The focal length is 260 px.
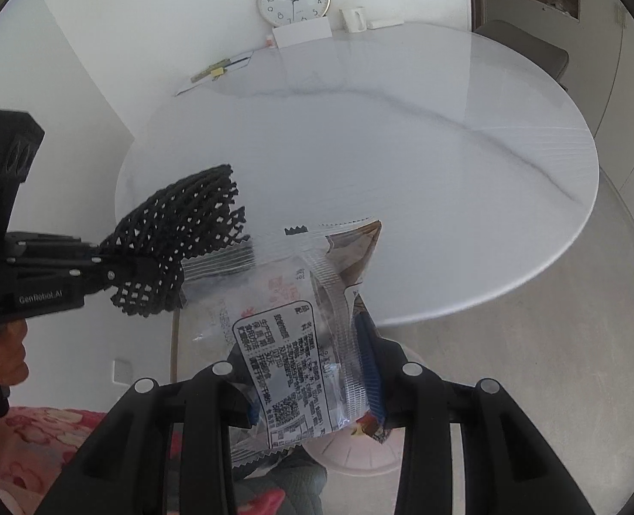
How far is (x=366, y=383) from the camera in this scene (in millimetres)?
84

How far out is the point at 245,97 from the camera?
1.669ft

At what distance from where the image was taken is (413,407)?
6.3 centimetres

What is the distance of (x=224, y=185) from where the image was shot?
6.61 inches

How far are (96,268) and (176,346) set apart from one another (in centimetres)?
115.9

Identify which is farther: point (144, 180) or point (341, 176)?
point (144, 180)

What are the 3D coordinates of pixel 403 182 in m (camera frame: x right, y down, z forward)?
(0.099, -0.085, 0.281)

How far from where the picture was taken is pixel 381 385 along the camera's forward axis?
0.072m

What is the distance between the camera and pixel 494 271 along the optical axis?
8.15 inches

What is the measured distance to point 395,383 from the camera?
73 millimetres

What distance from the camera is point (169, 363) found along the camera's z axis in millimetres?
1013

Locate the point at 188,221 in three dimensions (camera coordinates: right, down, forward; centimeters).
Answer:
(-8.1, -2.3, 15.2)

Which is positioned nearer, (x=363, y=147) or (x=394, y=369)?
(x=394, y=369)

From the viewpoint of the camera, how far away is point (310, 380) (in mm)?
80

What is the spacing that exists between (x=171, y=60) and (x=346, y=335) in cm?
118.4

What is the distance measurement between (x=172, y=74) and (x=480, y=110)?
1095 mm

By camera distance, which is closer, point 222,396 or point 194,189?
point 222,396

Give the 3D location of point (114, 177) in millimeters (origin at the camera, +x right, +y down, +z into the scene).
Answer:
(-877, -342, 864)

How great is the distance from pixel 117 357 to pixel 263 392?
103.8 centimetres

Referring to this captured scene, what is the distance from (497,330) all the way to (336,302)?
100.9 cm

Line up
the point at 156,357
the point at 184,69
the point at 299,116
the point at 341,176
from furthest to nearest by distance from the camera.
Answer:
the point at 156,357, the point at 184,69, the point at 299,116, the point at 341,176

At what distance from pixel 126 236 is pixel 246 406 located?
0.133 metres

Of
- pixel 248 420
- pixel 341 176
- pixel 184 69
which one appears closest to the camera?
pixel 248 420
